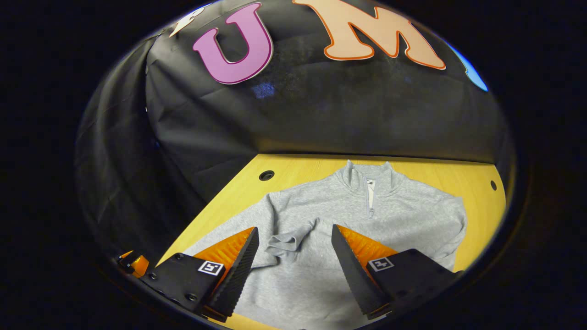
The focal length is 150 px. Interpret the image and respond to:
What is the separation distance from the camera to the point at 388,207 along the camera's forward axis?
0.860 ft

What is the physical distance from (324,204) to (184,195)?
65.7 cm

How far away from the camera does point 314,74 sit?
0.284 metres

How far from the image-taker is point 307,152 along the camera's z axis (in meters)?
0.520

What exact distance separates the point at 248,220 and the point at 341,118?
37.9 cm

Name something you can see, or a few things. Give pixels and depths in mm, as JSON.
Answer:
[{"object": "grey zip-neck garment", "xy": [390, 215], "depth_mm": 244}]

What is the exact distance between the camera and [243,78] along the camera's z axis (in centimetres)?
32.4

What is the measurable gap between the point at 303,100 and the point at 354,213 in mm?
337

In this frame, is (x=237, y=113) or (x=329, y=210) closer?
(x=329, y=210)

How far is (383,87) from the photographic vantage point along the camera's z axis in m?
0.254

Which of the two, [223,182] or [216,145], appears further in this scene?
[223,182]

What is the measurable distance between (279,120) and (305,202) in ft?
0.911

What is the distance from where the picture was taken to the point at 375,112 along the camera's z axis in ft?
1.037

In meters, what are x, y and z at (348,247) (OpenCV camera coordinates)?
(0.043, 0.072, 0.096)

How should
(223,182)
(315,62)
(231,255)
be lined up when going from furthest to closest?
(223,182), (315,62), (231,255)

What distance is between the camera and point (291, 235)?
0.237 m

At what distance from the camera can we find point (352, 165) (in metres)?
0.412

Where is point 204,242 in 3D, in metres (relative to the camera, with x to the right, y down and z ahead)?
(-0.219, 0.204, 0.267)
